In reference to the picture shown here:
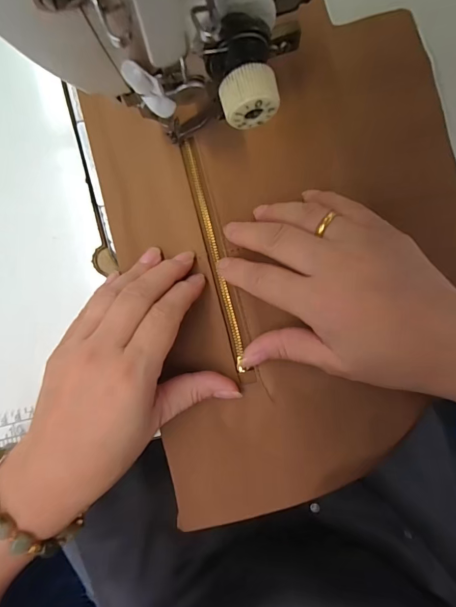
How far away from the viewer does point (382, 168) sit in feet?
0.804

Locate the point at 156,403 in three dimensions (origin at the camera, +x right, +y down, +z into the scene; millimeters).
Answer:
(-45, 62, 224)

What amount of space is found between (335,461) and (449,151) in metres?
0.222

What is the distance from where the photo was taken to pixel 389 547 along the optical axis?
0.343m

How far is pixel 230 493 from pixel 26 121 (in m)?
0.477

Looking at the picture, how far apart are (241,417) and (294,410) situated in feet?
0.116

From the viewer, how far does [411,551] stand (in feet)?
1.138

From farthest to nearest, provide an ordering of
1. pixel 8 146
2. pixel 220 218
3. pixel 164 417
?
pixel 8 146, pixel 220 218, pixel 164 417

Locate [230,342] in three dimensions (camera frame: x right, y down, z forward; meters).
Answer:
(0.002, 0.027, 0.248)

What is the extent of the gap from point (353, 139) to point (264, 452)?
219 millimetres

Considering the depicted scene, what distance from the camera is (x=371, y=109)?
251 mm

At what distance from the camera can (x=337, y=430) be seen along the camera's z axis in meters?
0.242

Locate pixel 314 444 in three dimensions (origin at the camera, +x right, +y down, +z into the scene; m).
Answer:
(0.057, 0.094, 0.240)

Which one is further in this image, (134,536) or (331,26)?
(134,536)

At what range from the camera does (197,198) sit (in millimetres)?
257

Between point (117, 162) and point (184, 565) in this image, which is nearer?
point (117, 162)

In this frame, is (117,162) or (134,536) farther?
(134,536)

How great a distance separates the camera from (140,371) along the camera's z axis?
7.75 inches

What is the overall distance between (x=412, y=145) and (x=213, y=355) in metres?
0.192

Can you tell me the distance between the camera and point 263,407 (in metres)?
0.241

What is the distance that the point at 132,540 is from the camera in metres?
0.379

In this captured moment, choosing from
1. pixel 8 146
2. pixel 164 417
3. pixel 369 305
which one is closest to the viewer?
pixel 369 305

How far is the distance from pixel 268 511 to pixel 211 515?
3.8 centimetres
